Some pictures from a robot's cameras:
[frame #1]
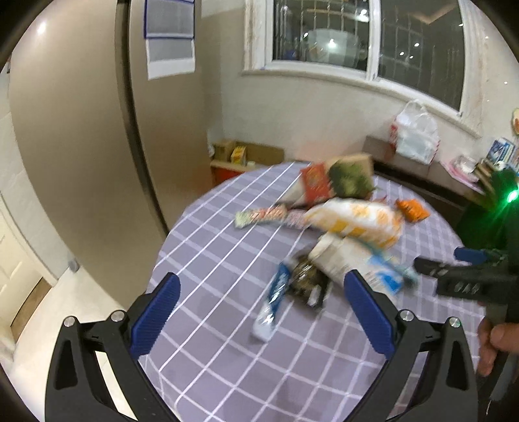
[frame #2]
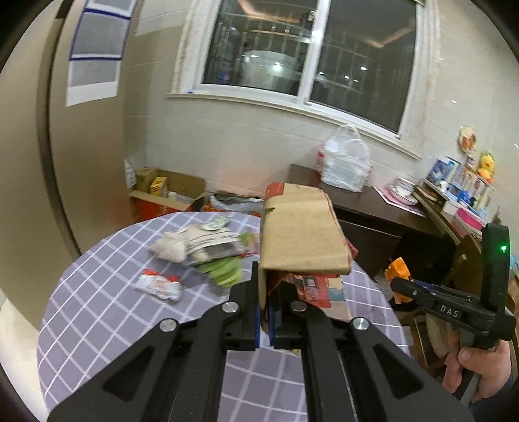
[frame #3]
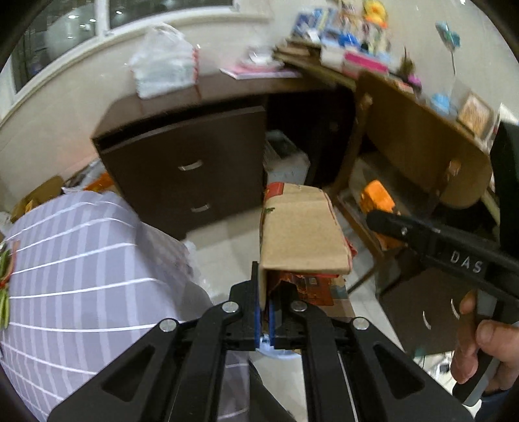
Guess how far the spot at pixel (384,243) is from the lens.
~13.5 cm.

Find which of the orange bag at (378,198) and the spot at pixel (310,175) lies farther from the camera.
The spot at pixel (310,175).

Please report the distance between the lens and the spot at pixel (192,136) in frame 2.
~111.0 cm.

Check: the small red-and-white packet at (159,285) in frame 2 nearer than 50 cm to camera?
Yes.

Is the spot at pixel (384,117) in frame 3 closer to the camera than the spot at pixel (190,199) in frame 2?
Yes.

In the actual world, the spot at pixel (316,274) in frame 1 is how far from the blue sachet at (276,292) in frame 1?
~5.2 cm.

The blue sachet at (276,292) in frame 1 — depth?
~20.5 cm.

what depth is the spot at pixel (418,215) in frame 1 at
~30.7 cm.

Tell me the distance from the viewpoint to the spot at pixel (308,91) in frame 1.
~98.5 cm.

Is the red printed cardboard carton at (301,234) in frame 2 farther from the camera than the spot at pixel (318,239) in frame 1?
No.

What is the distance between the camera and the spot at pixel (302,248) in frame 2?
~7.5 cm.

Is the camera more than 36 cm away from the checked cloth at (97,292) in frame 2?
No.

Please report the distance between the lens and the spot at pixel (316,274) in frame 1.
~21.8 cm.

